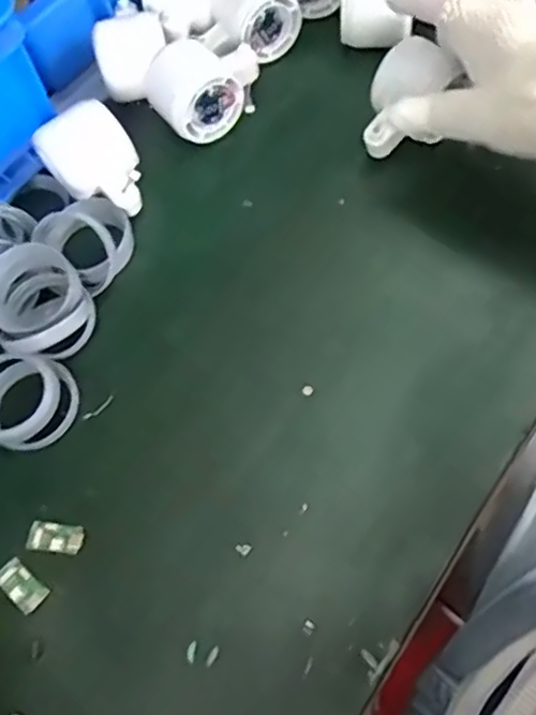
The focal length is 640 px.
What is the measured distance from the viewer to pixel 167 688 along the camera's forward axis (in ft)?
1.114

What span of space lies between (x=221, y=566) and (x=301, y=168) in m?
0.285

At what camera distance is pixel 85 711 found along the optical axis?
0.338 meters

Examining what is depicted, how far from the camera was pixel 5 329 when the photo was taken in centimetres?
41.7

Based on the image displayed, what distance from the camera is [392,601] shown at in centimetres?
34.3

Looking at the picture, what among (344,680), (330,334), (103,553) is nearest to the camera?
(344,680)

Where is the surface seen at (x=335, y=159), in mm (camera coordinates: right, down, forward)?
(50, -148, 475)

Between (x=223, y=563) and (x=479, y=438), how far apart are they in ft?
0.536

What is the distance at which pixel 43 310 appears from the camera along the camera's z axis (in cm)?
44.4

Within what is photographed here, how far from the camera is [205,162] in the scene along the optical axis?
1.607 feet

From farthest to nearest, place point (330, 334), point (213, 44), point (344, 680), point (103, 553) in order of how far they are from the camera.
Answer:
point (213, 44) > point (330, 334) > point (103, 553) > point (344, 680)

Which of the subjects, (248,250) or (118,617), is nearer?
(118,617)

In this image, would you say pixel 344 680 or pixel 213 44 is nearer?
pixel 344 680

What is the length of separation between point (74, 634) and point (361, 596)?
0.158m

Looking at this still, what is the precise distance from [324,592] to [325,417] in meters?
0.099

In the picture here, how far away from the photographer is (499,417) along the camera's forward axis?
37.6cm

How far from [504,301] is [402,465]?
132 mm

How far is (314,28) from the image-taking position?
0.534 m

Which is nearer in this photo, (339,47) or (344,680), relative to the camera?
(344,680)

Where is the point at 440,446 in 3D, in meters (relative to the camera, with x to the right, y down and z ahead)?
(0.100, 0.052, 0.371)

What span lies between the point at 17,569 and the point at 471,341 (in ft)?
0.992

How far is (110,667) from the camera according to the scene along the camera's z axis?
1.138 ft

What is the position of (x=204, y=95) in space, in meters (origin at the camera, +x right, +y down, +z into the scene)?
(-0.046, -0.190, 0.465)
